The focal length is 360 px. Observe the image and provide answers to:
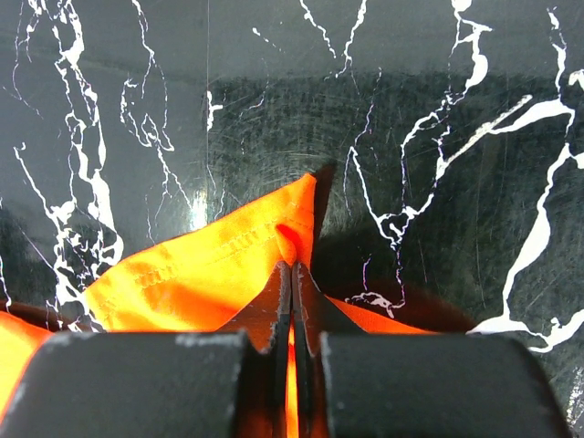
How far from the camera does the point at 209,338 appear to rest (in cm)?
3.4

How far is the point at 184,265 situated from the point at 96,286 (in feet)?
0.211

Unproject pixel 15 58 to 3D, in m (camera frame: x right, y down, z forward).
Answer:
(-0.146, -0.086, 0.185)

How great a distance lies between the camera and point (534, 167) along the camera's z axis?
11.5cm

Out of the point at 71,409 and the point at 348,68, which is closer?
the point at 71,409

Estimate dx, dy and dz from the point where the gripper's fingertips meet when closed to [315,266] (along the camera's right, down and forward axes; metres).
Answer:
(0.010, -0.001, 0.002)

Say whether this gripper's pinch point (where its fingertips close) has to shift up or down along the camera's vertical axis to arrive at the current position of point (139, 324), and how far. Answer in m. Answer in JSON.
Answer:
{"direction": "down", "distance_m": 0.034}

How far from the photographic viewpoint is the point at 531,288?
0.123 meters

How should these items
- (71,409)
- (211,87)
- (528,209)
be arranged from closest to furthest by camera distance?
(71,409), (528,209), (211,87)

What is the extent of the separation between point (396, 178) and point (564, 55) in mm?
60

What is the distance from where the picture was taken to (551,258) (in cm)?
11.9

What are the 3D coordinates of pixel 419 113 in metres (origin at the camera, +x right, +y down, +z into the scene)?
(0.043, -0.038, 0.123)

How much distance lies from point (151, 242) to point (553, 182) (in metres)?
0.171

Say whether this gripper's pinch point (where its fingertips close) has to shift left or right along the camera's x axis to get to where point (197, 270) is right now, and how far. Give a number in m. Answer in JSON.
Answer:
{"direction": "left", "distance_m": 0.045}

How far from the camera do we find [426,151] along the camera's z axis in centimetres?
12.5

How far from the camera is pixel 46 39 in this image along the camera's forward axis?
0.574 ft

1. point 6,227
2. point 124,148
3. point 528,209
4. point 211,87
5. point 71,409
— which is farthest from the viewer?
point 6,227

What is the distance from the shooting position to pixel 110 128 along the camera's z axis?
17.3cm

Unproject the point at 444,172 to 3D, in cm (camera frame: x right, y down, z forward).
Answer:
(5.2, -1.8, 12.4)

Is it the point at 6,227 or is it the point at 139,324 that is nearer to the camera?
the point at 139,324

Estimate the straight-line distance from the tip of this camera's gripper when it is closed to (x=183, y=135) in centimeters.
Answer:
7.6

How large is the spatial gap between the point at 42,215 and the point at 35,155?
0.035 m

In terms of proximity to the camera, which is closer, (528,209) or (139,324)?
(528,209)

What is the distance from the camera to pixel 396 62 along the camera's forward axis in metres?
0.122

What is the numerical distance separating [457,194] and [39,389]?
0.125 m

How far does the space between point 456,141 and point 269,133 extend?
0.229ft

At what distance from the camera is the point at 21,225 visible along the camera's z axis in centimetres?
21.6
